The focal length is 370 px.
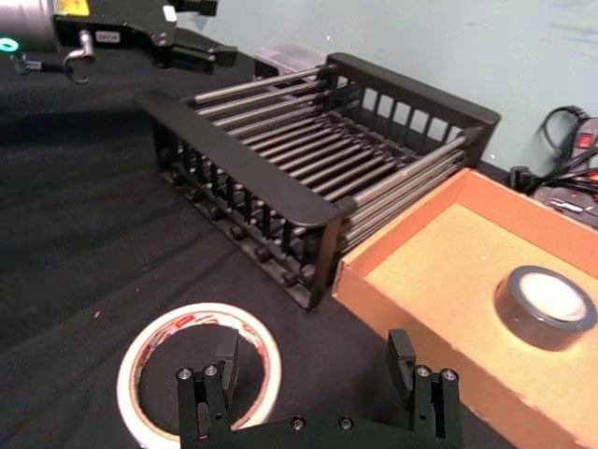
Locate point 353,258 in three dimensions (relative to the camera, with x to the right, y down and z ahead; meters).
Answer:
(0.036, 0.020, 0.253)

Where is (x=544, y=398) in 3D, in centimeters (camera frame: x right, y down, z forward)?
(15.4, 10.7, 23.1)

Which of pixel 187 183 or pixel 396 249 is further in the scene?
pixel 187 183

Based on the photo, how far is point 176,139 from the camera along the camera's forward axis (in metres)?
0.346

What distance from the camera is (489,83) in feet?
1.405

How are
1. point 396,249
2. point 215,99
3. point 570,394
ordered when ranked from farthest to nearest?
point 215,99 → point 396,249 → point 570,394

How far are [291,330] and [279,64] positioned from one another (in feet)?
1.369

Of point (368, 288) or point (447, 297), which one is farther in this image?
point (447, 297)

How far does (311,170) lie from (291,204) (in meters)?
0.182

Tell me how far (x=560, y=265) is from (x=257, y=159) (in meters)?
0.289

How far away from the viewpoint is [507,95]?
1.374 feet

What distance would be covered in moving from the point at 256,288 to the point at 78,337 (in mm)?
119

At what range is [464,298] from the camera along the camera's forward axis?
287mm

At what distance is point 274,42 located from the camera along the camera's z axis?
0.648 m

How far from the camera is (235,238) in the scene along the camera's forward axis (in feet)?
1.000

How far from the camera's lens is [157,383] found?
21.6 cm

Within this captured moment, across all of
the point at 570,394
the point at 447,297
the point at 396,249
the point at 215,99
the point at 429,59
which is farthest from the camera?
the point at 429,59

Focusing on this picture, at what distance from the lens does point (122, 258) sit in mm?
285

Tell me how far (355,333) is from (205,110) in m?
0.247

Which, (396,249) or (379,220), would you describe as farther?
(396,249)

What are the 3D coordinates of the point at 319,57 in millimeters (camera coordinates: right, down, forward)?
(28, -267, 567)

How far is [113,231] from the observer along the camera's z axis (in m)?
0.307

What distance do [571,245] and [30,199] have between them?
0.487 meters
